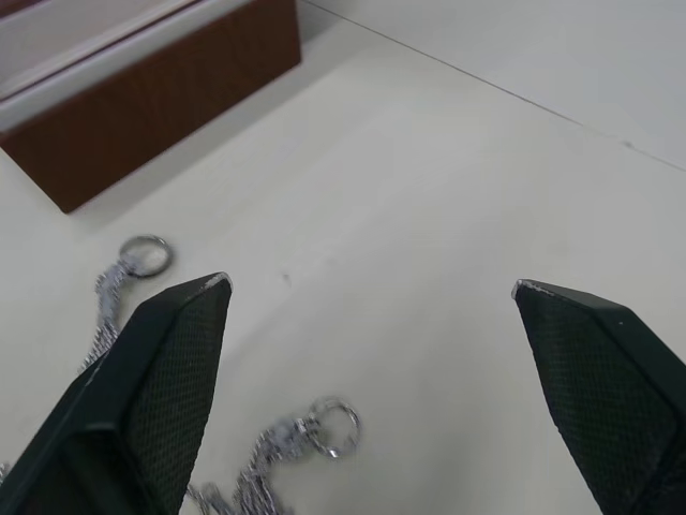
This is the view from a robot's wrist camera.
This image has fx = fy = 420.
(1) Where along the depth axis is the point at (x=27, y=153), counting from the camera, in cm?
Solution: 18.6
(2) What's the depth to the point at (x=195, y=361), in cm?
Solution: 7.7
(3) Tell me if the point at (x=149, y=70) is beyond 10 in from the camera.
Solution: no
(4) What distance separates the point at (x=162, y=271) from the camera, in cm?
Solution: 19.2
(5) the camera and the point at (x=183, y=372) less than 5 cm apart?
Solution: no
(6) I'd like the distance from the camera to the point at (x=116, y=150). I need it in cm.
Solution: 21.7
